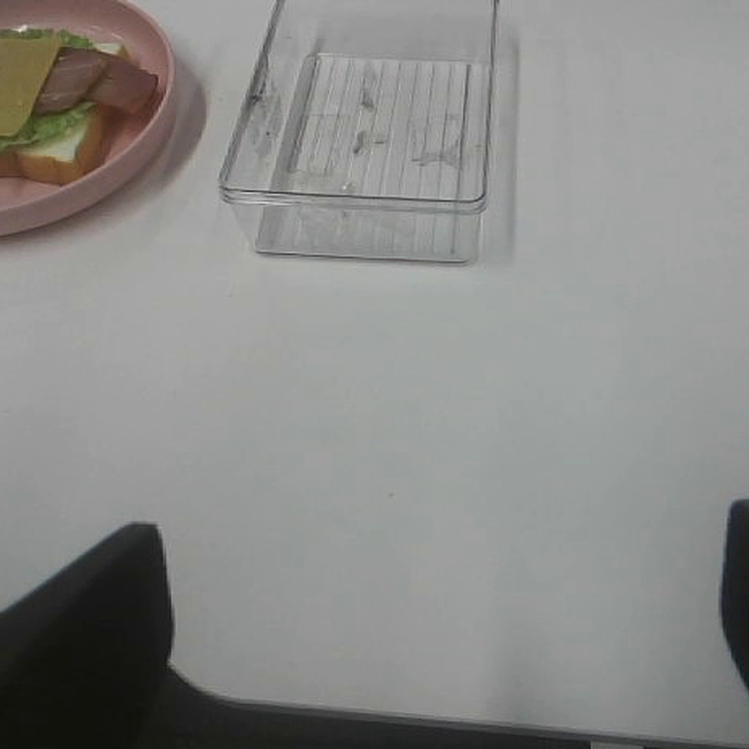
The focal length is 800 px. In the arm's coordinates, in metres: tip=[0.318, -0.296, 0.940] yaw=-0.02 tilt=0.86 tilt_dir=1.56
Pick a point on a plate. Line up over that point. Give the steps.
Plate: pixel (5, 205)
Going straight down, the gripper lands at: (428, 702)
Error right in the image: about -0.229 m
Error up in the image: about 0.254 m
Image right, in the arm's axes = (cos(yaw), sin(yaw)) = (cos(-0.02), sin(-0.02)) = (1.000, -0.020)
Image up, in the arm's axes = (-sin(yaw), cos(yaw)) = (0.020, 1.000)
Move = error right * image right + error up * image up = -0.229 * (1.000, -0.020) + 0.254 * (0.020, 1.000) = (-0.224, 0.259) m
Goal = tip + move = (0.318, -0.296) + (-0.224, 0.259) = (0.094, -0.037) m
Length of the move = sqrt((-0.224)^2 + 0.259^2) = 0.342 m
Lined up already (within 0.02 m)? 0.342 >= 0.02, so no
